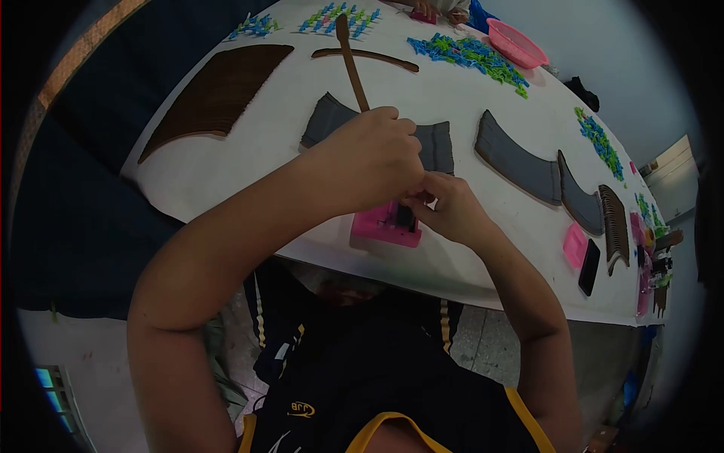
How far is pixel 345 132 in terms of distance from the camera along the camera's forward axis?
18.6cm

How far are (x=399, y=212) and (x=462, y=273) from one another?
0.17 metres

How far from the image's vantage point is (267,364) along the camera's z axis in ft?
1.44

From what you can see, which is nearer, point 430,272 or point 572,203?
point 430,272

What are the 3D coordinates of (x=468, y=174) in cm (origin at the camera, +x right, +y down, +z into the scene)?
(22.9, -11.6, 44.4)

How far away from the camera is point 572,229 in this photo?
425 millimetres

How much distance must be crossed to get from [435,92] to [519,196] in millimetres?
329

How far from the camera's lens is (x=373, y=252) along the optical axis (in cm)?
38.2

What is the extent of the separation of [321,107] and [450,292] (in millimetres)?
460

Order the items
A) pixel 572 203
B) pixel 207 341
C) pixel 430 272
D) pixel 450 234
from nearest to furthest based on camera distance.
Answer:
pixel 450 234 < pixel 430 272 < pixel 572 203 < pixel 207 341

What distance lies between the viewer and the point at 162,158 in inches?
14.70

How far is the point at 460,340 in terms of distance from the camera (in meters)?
1.03

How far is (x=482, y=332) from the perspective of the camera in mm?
1037

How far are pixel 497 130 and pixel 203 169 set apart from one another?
0.70m

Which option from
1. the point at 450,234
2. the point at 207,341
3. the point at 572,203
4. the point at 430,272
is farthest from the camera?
the point at 207,341

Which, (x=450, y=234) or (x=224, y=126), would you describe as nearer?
(x=450, y=234)

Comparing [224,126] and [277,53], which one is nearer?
[224,126]

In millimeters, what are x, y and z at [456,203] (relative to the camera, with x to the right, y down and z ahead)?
(121, -32, 275)

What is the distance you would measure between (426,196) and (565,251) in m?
0.44

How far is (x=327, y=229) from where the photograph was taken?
38.3cm

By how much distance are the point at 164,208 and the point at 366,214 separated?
1.485ft

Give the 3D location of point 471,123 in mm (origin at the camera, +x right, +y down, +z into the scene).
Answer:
(270, -257, 476)

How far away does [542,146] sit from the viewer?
492 millimetres
